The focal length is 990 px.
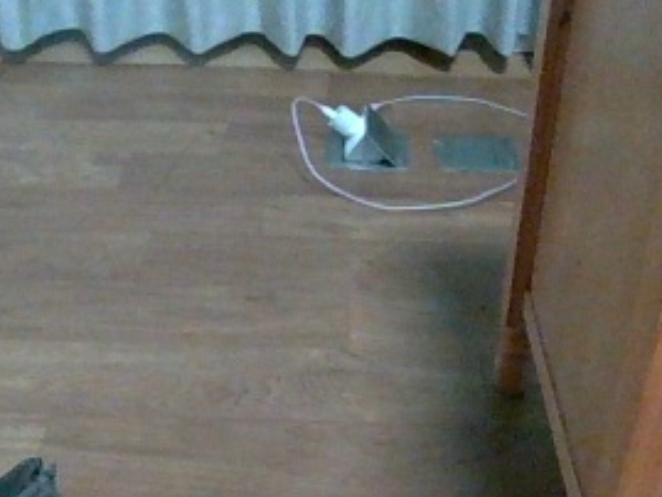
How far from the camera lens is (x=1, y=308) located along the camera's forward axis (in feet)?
3.570

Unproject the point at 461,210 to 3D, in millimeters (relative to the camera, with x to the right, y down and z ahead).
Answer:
(174, -50, 1307)

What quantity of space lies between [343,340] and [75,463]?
12.22 inches

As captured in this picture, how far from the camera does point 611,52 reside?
0.581 metres

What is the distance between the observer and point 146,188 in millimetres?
1342

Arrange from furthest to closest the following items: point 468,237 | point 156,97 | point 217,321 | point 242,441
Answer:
point 156,97, point 468,237, point 217,321, point 242,441

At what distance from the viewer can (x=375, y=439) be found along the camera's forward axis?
91.7cm

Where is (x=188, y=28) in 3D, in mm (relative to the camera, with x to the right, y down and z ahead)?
(-244, -377, 1724)

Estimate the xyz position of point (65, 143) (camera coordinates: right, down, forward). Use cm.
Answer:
(-38.5, -15.0, 145.0)

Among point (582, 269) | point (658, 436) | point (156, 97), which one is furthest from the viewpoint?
point (156, 97)

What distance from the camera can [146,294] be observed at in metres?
1.117

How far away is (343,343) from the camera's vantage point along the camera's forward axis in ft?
3.431

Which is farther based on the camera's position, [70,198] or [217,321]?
[70,198]

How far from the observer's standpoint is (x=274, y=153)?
144.3 centimetres

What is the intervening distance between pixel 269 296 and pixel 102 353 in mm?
199

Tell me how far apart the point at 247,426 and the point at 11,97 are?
0.892 meters

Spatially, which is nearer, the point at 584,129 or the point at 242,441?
the point at 584,129

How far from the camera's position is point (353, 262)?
118.9 cm

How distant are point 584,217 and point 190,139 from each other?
91.5cm

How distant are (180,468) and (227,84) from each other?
2.983 ft

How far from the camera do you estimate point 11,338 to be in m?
1.044

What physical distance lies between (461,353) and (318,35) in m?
0.919

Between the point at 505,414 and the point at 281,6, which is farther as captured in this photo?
the point at 281,6
